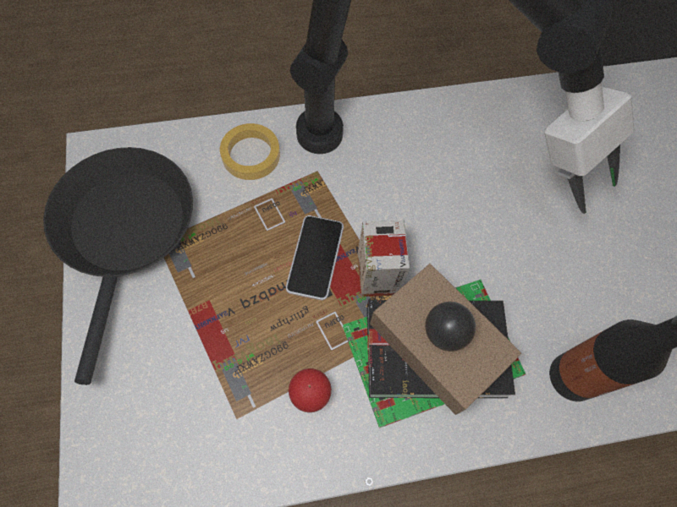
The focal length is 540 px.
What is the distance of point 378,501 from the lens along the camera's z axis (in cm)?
143.1

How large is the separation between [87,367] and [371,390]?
0.402 m

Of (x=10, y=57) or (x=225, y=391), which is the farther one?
(x=10, y=57)

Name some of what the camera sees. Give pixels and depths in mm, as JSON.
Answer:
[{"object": "pan", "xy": [115, 224], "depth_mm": 925}, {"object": "ball", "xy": [450, 326], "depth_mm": 695}, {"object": "box", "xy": [432, 362], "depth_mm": 742}]

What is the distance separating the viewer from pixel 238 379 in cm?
83.1

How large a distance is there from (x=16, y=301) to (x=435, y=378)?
4.598 ft

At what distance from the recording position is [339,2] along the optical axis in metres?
0.695

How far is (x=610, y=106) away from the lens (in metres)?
0.696

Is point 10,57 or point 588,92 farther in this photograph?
point 10,57

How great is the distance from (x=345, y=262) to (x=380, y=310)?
16.6cm

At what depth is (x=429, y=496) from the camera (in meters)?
1.439

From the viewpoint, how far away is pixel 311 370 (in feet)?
2.601

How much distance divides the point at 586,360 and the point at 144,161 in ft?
2.524

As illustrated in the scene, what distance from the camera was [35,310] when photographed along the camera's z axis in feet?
5.278

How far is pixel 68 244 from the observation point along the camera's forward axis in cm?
89.5

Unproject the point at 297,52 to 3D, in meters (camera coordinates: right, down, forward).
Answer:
(-0.153, -0.749, 2.027)

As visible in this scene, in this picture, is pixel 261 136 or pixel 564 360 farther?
pixel 261 136

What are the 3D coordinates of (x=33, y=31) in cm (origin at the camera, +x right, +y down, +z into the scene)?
(-113.9, -82.9, 203.2)
